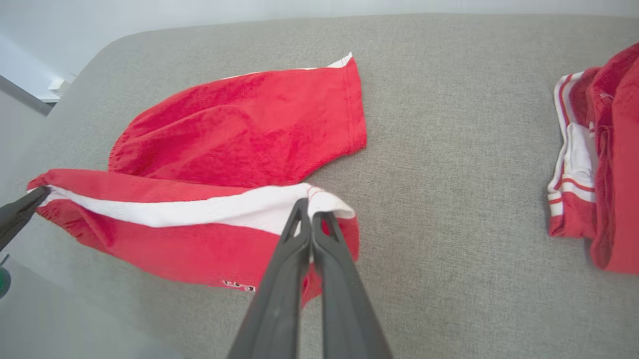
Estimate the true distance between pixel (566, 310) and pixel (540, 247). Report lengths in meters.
Pixel (566, 310) and pixel (540, 247) sit about 0.049 metres from each other.
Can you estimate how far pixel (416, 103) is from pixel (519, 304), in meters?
The 3D distance between pixel (519, 304) and pixel (416, 103) comes to 0.205 metres.
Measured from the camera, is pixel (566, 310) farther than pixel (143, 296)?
no
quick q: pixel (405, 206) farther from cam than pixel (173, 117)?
no
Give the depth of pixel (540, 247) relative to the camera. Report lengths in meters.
In this image, the depth of pixel (540, 247) is roughly 0.186 metres.
